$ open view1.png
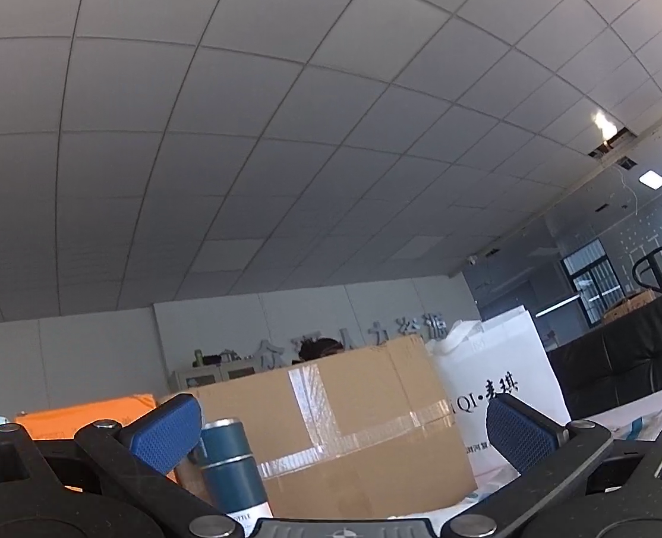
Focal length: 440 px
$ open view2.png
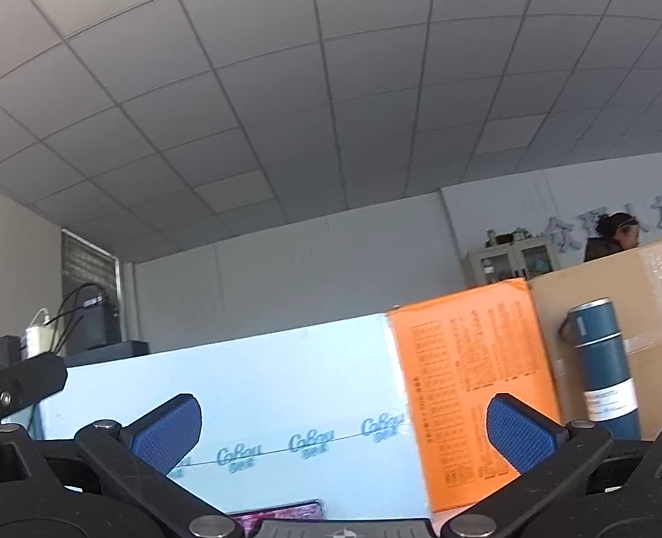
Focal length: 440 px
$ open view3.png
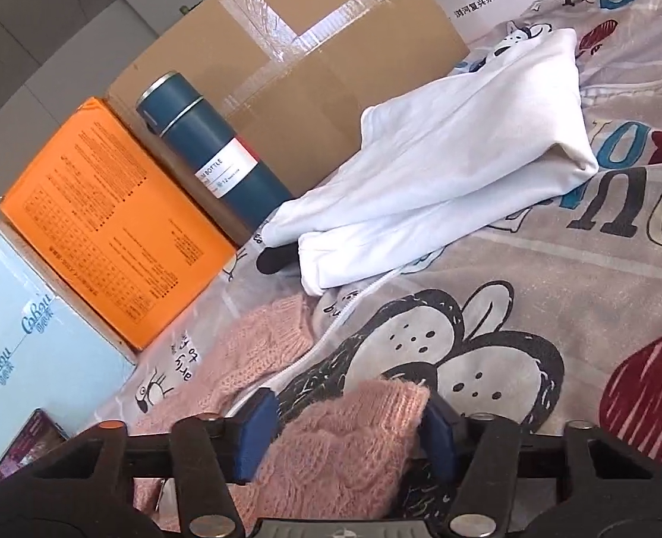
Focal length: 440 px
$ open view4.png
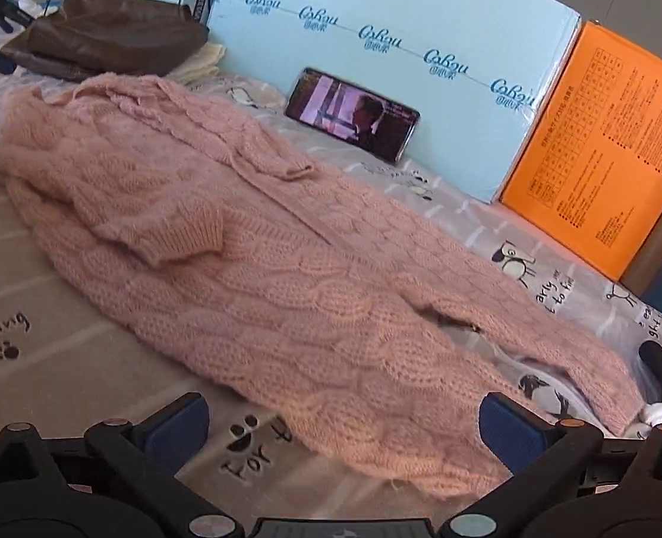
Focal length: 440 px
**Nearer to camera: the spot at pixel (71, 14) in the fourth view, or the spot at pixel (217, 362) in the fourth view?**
The spot at pixel (71, 14) in the fourth view and the spot at pixel (217, 362) in the fourth view differ in depth, and the closer of them is the spot at pixel (217, 362) in the fourth view.

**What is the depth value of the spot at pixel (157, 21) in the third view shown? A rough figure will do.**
Looking through the camera, the spot at pixel (157, 21) in the third view shown is about 11 feet away.

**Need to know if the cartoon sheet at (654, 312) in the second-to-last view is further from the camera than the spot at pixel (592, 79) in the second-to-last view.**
no

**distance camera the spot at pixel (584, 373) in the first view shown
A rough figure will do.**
The depth of the spot at pixel (584, 373) in the first view shown is 5 feet.

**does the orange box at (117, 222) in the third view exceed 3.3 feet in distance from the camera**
no

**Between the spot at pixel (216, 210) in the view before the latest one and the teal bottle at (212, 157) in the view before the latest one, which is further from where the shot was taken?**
As for the teal bottle at (212, 157) in the view before the latest one and the spot at pixel (216, 210) in the view before the latest one, the farther away is the spot at pixel (216, 210) in the view before the latest one.

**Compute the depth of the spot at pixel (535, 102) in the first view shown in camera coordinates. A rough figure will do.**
The camera sees the spot at pixel (535, 102) in the first view shown at a depth of 10 feet.

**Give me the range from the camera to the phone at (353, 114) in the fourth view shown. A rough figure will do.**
The depth of the phone at (353, 114) in the fourth view shown is 2 feet.

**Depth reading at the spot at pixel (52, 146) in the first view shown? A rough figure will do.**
The range from the camera to the spot at pixel (52, 146) in the first view shown is 7 feet.

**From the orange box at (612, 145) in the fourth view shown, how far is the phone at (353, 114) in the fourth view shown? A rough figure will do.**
The straight-line distance between the orange box at (612, 145) in the fourth view shown and the phone at (353, 114) in the fourth view shown is 1 foot.

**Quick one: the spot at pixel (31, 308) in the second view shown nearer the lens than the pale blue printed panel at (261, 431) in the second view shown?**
no

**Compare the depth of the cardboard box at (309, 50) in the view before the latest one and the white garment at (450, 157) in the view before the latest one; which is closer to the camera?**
The nearer to the camera, of the cardboard box at (309, 50) in the view before the latest one and the white garment at (450, 157) in the view before the latest one, is the white garment.

